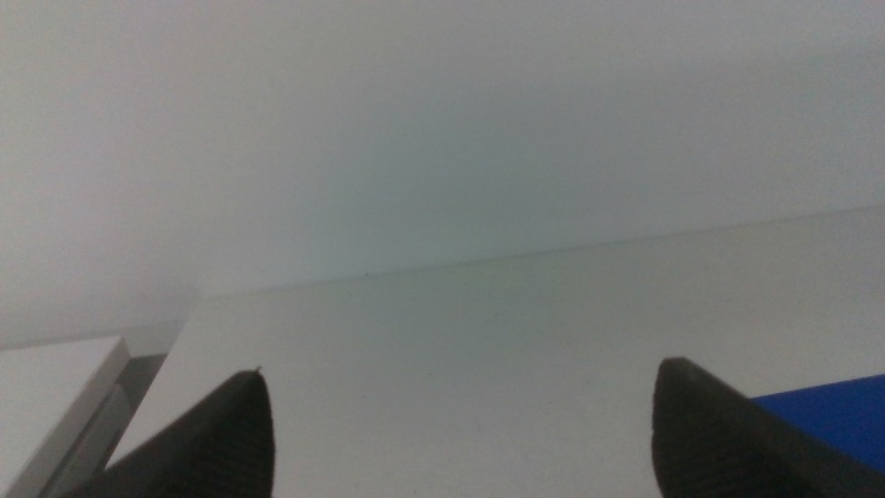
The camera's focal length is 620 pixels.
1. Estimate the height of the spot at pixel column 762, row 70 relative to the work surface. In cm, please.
15.8 centimetres
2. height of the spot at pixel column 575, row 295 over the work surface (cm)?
0.0 centimetres
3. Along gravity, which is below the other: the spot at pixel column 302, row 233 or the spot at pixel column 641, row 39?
The spot at pixel column 302, row 233
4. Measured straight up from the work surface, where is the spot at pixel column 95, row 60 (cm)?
24.4 centimetres
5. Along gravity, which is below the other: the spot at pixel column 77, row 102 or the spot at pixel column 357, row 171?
The spot at pixel column 357, row 171
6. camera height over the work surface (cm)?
28.0 centimetres
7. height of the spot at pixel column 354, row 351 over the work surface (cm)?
0.0 centimetres
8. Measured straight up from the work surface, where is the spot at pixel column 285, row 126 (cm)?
16.6 centimetres
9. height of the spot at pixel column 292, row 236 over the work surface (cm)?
5.4 centimetres
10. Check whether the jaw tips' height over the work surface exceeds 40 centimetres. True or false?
False
